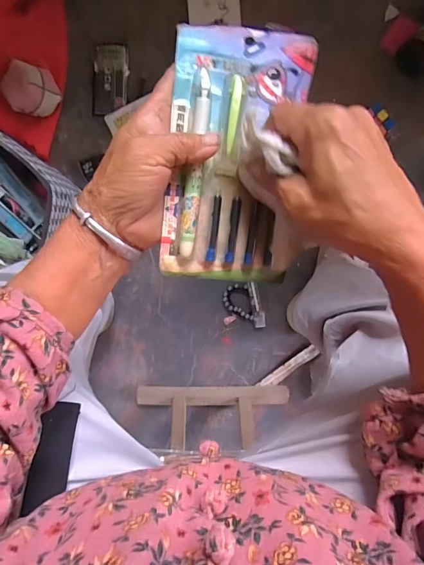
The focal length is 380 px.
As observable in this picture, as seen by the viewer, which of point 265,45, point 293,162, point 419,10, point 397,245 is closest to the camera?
point 397,245

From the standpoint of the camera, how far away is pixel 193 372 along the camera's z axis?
0.732 metres

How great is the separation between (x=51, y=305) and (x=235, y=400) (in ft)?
1.739

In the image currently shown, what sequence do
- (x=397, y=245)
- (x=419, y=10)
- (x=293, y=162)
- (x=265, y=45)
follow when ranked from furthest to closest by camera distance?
(x=419, y=10), (x=265, y=45), (x=293, y=162), (x=397, y=245)

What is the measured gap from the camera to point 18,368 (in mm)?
230

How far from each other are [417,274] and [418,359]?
2.64 inches

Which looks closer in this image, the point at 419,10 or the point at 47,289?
the point at 47,289

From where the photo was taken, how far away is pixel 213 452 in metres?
0.297

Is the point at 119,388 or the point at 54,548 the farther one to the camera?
the point at 119,388

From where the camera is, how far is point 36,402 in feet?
0.796

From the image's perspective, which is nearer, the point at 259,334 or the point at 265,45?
the point at 265,45

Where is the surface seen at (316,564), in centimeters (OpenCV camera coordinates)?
(5.2, 14.0, 18.6)

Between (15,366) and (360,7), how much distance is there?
82.1cm

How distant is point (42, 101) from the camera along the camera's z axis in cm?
66.1

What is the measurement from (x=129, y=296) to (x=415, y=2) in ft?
2.453

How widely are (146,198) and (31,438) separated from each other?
0.558 feet

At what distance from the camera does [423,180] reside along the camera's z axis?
69.3 centimetres

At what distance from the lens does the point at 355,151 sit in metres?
0.195

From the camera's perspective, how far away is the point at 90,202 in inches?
9.41

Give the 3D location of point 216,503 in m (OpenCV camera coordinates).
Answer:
(0.003, 0.134, 0.229)

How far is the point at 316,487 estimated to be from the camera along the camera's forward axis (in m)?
0.260

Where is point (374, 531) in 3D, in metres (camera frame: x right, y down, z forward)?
(0.094, 0.144, 0.217)

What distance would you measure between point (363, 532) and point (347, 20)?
811mm
